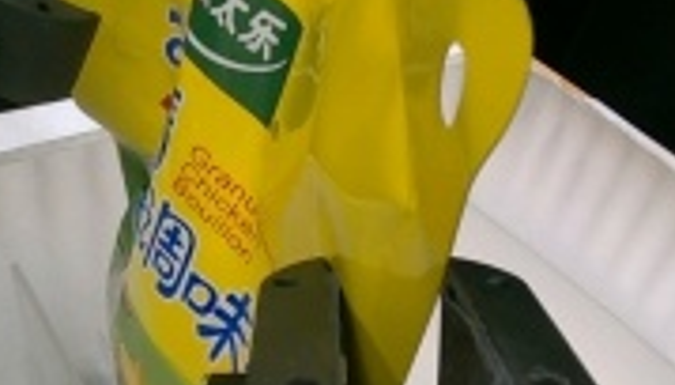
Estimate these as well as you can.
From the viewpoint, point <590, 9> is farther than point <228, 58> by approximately 135.7cm.
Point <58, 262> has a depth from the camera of 24.9cm.
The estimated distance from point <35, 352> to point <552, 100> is 20.0cm.
